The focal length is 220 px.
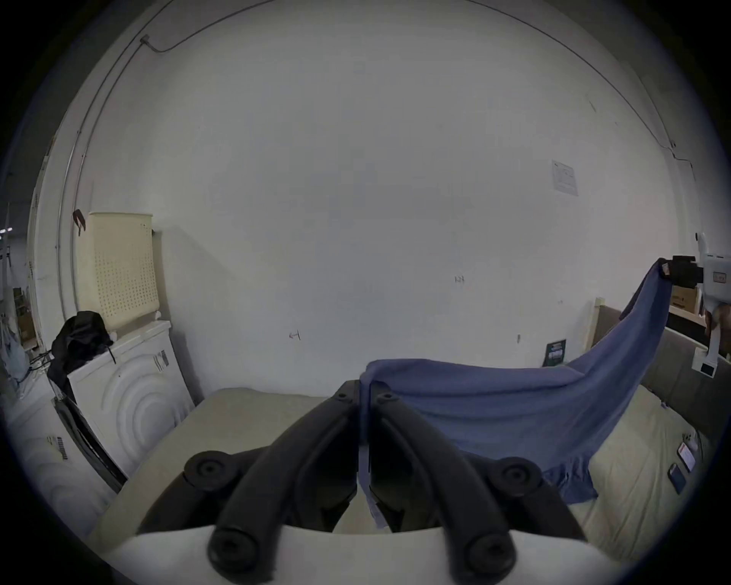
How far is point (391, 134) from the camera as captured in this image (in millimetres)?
658

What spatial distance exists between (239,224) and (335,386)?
2.486ft

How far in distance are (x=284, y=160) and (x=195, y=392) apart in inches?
48.93

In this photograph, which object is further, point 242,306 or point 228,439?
point 242,306

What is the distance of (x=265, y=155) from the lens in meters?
0.664

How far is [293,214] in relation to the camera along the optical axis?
2.343 ft

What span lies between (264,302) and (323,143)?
645 mm

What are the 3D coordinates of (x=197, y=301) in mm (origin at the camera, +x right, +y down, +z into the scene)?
(-755, 36, 776)

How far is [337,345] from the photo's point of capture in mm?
807

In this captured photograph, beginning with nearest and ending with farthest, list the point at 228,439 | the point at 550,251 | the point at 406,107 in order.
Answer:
the point at 228,439
the point at 406,107
the point at 550,251

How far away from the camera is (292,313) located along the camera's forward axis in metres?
0.784

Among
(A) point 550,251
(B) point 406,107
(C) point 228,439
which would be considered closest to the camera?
(C) point 228,439

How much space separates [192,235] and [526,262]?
1449 mm

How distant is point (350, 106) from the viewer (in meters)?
0.629

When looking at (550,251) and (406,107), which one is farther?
(550,251)

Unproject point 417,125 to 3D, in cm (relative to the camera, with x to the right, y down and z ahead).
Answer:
(19.8, -64.5, 64.9)

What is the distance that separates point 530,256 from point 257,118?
130.3 cm

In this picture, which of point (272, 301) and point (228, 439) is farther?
point (272, 301)

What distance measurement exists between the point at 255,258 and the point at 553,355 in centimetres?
148.9

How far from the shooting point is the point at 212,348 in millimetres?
816

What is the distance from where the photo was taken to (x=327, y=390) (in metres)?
0.846

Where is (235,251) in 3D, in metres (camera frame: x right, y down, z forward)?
(-0.510, -0.164, 0.737)

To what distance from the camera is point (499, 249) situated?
743 mm
